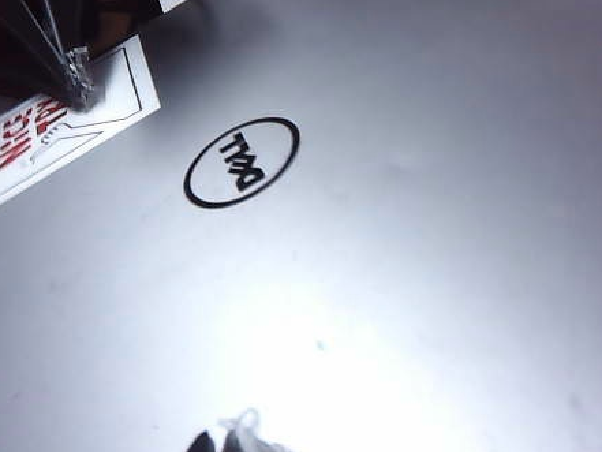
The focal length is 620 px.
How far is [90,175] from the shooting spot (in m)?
0.227

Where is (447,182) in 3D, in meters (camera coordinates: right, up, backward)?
(0.035, 0.011, -0.150)

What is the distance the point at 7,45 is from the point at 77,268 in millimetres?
137

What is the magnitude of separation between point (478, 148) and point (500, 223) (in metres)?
0.026

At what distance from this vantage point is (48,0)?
0.864ft

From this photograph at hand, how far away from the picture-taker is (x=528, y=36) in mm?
184

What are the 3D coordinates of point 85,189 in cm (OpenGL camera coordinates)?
(-7.8, 1.3, -22.1)

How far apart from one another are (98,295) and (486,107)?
120mm

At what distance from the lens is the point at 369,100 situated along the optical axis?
0.188 metres

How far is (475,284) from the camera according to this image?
0.422 feet

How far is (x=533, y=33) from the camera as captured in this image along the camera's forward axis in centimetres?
18.4

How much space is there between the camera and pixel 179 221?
18.6 cm

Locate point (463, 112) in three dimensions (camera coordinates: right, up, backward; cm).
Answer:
(4.4, 3.0, -16.7)

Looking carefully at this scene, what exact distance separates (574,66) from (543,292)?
0.077 m

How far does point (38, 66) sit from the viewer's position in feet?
0.865

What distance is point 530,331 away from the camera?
120 millimetres
